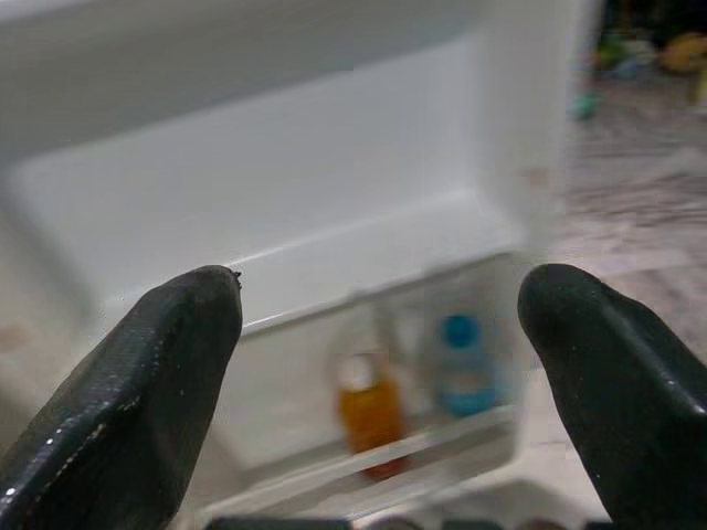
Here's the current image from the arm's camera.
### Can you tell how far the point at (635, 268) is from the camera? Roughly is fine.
around 39 inches

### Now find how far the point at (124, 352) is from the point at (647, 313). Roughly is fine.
around 3 inches

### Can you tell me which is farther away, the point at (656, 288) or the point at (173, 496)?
the point at (656, 288)

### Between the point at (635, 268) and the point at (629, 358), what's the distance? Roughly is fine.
around 42 inches

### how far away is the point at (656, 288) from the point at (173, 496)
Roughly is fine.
around 44 inches

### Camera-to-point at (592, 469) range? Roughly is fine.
around 3 inches

